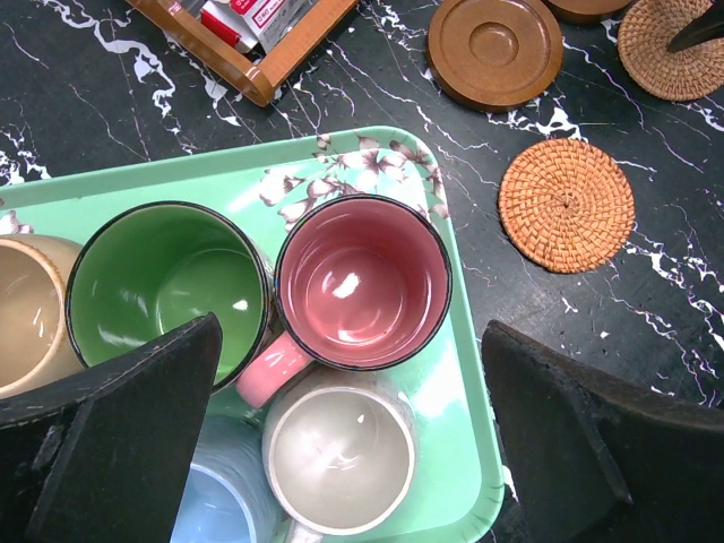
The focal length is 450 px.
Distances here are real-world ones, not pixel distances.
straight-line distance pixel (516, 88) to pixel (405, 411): 10in.
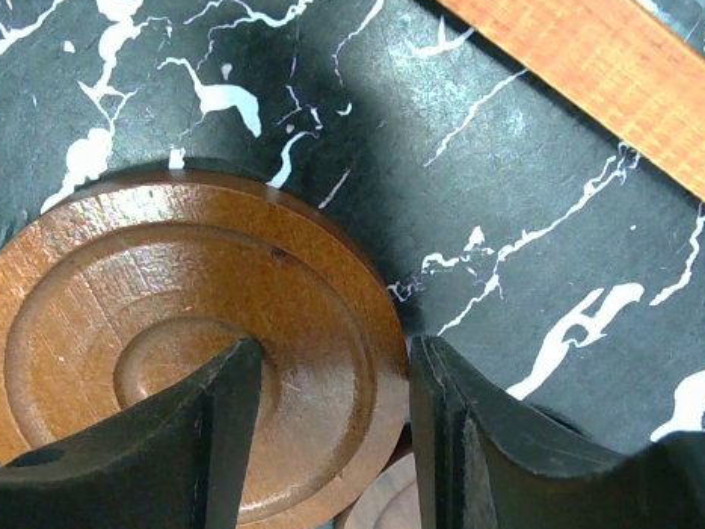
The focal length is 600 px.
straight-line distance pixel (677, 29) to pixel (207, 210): 4in.
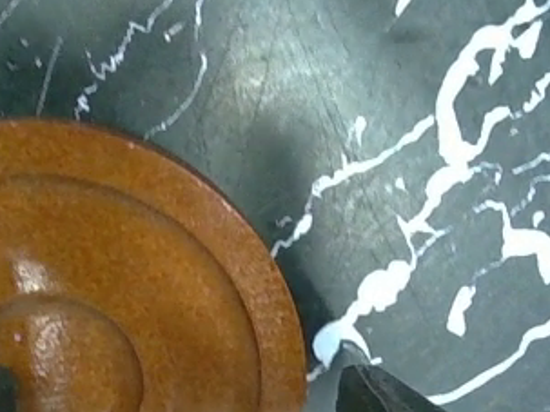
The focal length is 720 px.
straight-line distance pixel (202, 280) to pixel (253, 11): 2in.
